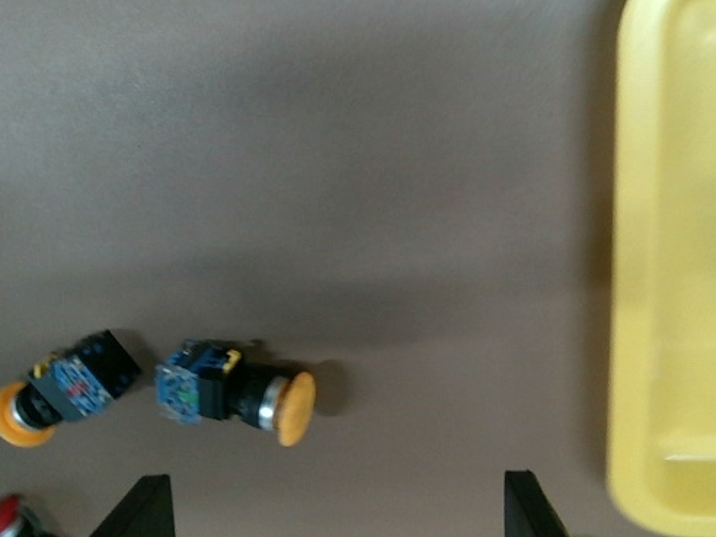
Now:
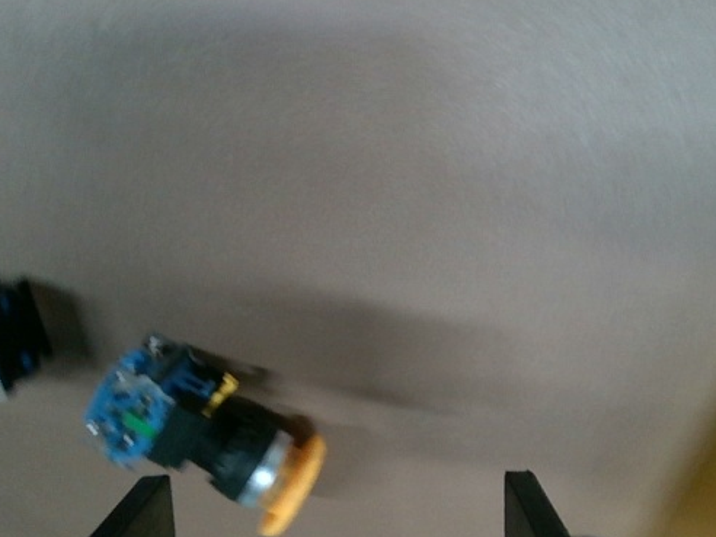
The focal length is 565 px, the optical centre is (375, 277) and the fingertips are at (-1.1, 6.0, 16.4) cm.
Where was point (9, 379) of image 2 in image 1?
[115, 392]
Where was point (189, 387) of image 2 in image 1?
[208, 365]
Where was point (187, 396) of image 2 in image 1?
[207, 370]
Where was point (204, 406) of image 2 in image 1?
[220, 374]
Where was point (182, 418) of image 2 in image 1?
[206, 385]
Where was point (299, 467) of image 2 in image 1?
[287, 395]
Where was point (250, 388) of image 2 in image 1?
[254, 354]
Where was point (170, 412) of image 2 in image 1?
[198, 383]
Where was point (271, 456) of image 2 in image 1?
[268, 393]
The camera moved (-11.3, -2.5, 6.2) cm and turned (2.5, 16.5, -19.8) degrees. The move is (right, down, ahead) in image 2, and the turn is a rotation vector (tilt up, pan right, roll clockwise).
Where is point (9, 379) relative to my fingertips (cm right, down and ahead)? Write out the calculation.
Same point in image 1: (115, 392)
Lens distortion: small
Without the rotation = (115, 392) rotated by (-2.5, -16.5, 19.8) degrees = (-157, 297)
Shift in x = -157 − 9 = -166 px
Pixels from centre = -157 − 375 = -532 px
Depth = (focal length × move right − pixels from centre × move ahead) ÷ shift = (565 × (-11.3) − (-532) × 6.2) ÷ (-166) = (-6384.5 − (-3298.4)) ÷ (-166) = -3086.1 ÷ (-166) = 18.6 cm
Right of the camera ≈ -12.2 cm
Down from the camera ≈ 3.4 cm
Offset = (right, down, depth) − fingertips = (-12.2, 3.4, 18.6) − (-1.1, 6.0, 16.4) = (-11.1, -2.6, 2.2) cm
If I closed now, would that point be between the fingertips? no
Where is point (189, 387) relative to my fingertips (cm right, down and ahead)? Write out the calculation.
Same point in image 1: (208, 365)
Lens distortion: small
Without the rotation = (208, 365) rotated by (-2.5, -16.5, 19.8) degrees = (-19, 303)
Shift in x = -19 − 189 = -208 px
Pixels from centre = -19 − 375 = -394 px
Depth = (focal length × move right − pixels from centre × move ahead) ÷ shift = (565 × (-11.3) − (-394) × 6.2) ÷ (-208) = (-6384.5 − (-2442.8)) ÷ (-208) = -3941.7 ÷ (-208) = 19.0 cm
Right of the camera = (x − centre x) × depth ÷ focal length = (189 − 375) × 19.0 ÷ 565 = -6.3 cm
Down from the camera = (y − centre y) × depth ÷ focal length = (387 − 277) × 19.0 ÷ 565 = 3.7 cm
Offset = (right, down, depth) − fingertips = (-6.3, 3.7, 19.0) − (-1.1, 6.0, 16.4) = (-5.2, -2.3, 2.6) cm
If I closed now, would that point be between the fingertips? no
